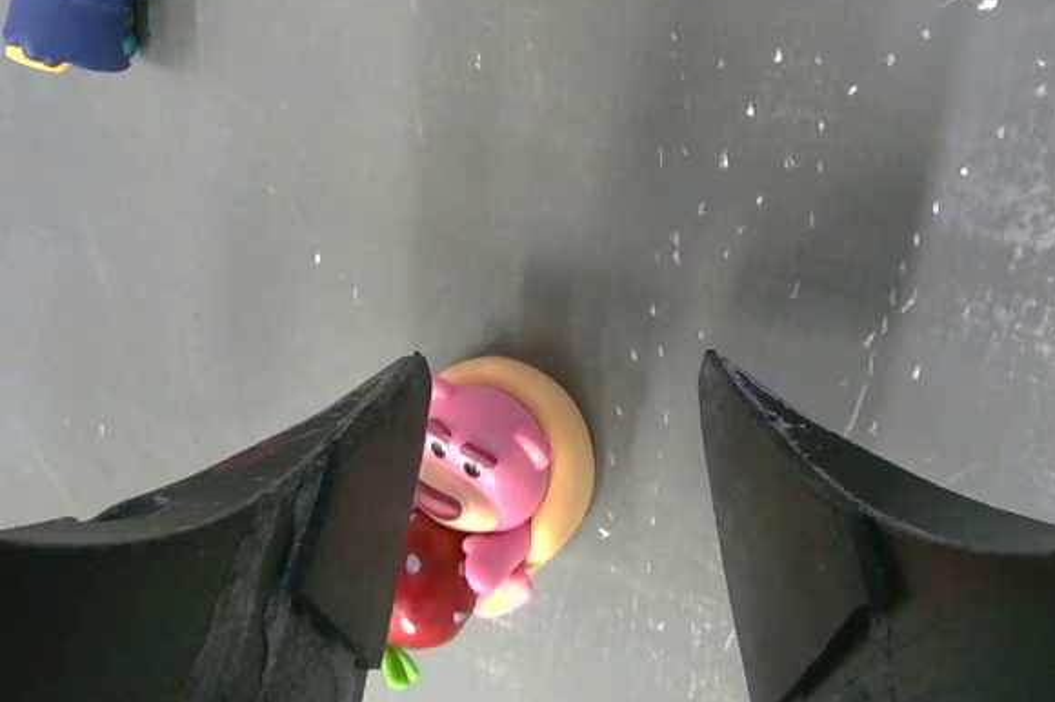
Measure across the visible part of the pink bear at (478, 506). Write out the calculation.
Real span: about 4.3 cm
Endpoints: (468, 581), (496, 392)
Span in pixels = sqrt((496 - 468)^2 + (581 - 392)^2) = 191 px
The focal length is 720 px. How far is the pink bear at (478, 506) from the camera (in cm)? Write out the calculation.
Depth = focal length * real span / span in pixels = 720 * 4.3 / 191 = 16.2 cm
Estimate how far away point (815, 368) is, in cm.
15.6
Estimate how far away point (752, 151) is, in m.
0.151
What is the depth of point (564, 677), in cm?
20.7
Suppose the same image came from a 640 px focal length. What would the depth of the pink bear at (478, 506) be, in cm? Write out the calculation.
Depth = focal length * real span / span in pixels = 640 * 4.3 / 191 = 14.4 cm
